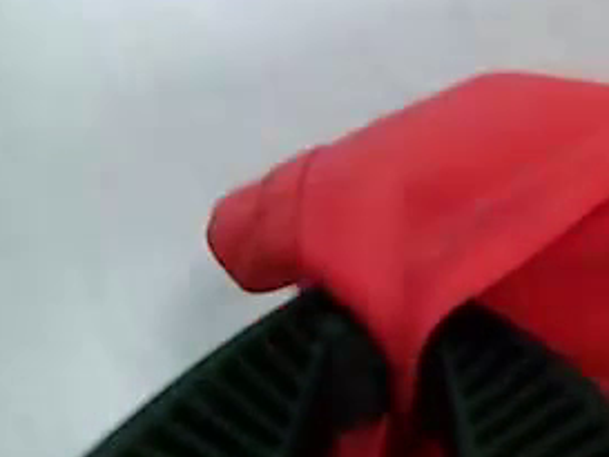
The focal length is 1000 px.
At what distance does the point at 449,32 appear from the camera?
0.192 meters

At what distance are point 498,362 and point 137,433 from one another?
0.132 feet

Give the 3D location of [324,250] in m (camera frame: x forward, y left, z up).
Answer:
(0.133, -0.003, -0.003)

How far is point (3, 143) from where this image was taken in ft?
0.715

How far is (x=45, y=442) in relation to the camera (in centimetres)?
22.4

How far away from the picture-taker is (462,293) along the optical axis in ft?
0.423

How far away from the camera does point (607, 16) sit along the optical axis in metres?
0.185

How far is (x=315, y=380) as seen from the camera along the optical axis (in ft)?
0.378

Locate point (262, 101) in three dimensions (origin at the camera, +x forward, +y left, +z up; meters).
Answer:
(0.203, 0.008, 0.025)

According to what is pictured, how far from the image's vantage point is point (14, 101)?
0.216 meters

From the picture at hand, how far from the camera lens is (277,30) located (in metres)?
0.200

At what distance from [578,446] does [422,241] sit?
0.044m

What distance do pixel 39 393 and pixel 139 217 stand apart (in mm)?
43

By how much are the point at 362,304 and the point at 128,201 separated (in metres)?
0.097

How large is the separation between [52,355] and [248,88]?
7.0cm

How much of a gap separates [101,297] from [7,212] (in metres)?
0.026

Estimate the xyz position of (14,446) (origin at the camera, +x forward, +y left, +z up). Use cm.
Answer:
(22.6, 6.0, -4.5)

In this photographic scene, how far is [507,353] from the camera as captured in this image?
0.380 feet
